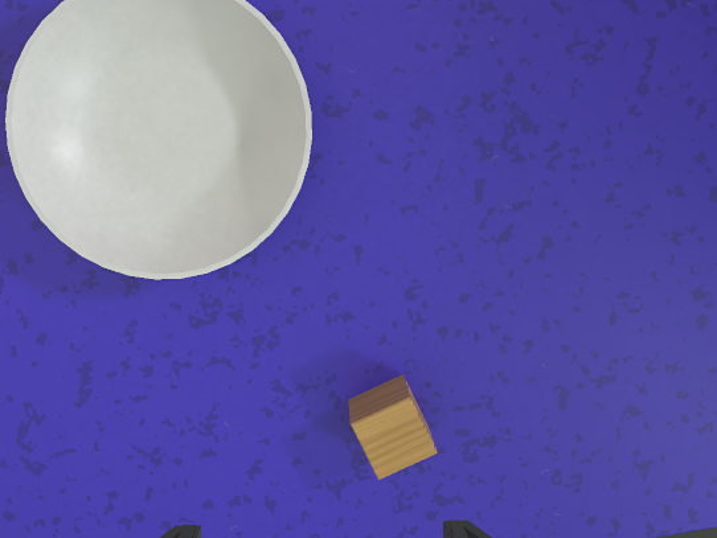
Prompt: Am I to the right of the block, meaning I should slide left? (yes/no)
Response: no

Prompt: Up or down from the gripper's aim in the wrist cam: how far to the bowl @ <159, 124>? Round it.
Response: up by 0.08 meters

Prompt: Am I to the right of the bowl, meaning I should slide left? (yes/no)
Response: yes

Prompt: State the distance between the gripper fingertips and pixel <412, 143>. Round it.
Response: roughly 0.28 meters

